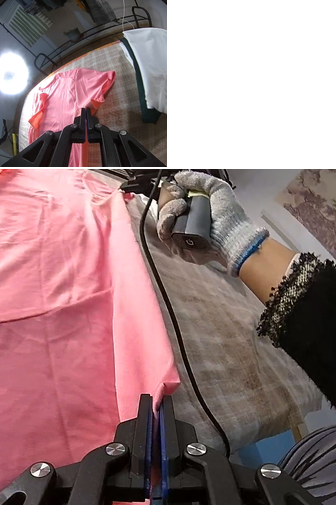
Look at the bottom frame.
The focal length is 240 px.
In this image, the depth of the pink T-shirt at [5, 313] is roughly 5.7 in.
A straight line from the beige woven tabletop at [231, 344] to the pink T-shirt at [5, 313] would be 10.6 in long.
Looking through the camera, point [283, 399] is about 12.9 in away.
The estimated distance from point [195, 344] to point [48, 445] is 7.6 in.
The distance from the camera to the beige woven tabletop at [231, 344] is 12.6 in.
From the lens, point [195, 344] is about 10.7 in away.
